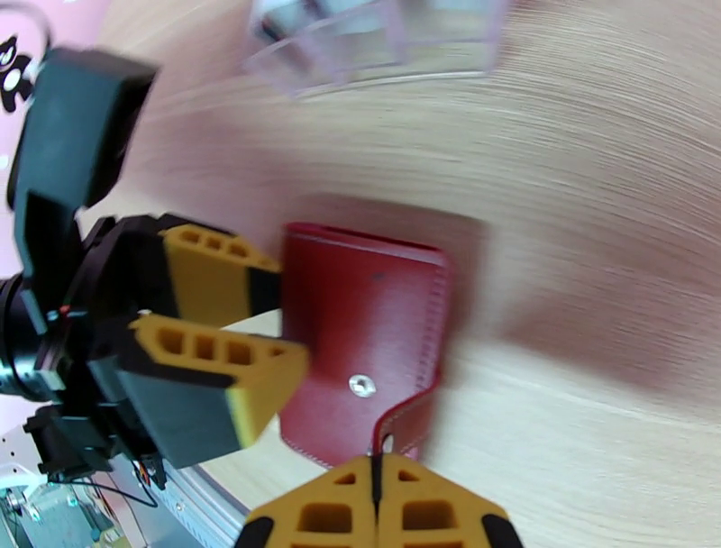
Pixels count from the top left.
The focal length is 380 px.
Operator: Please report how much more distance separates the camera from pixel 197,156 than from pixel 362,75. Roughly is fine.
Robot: 7 centimetres
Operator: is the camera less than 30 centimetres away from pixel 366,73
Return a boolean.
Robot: true
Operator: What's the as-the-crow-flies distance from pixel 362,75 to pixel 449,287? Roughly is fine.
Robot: 9 centimetres
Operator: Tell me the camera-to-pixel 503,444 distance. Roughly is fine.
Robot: 13 centimetres
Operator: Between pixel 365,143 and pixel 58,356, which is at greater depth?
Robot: pixel 365,143
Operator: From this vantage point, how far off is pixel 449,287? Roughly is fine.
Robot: 12 centimetres
